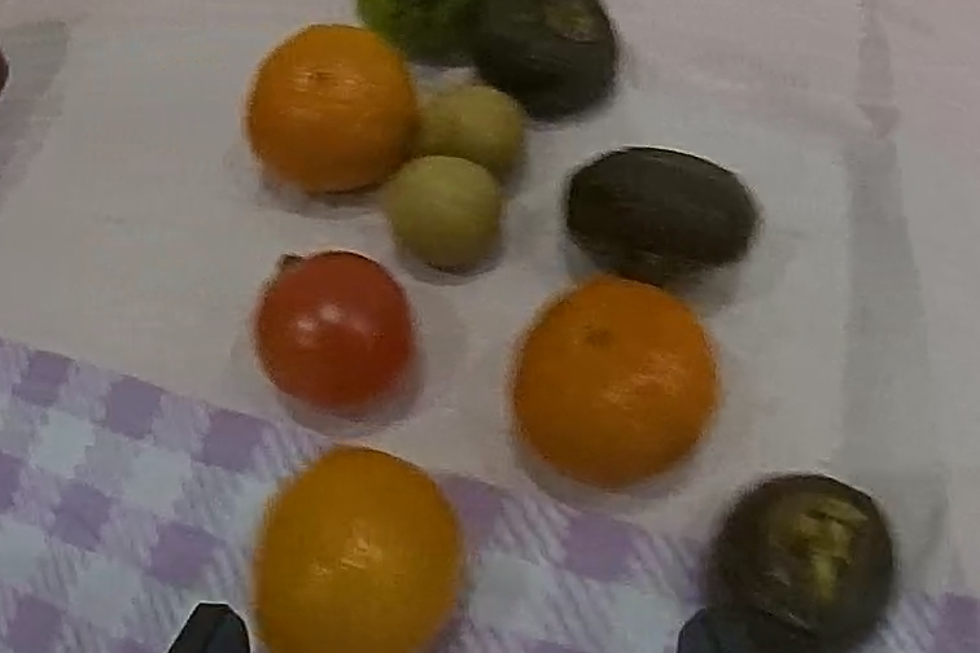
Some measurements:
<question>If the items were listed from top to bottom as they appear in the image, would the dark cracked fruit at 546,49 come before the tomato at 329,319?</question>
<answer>yes</answer>
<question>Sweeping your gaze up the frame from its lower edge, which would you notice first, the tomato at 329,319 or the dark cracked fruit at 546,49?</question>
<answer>the tomato</answer>
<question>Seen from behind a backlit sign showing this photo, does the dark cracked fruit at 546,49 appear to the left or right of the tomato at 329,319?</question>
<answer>left</answer>
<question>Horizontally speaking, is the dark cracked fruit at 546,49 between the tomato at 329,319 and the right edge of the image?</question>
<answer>yes</answer>
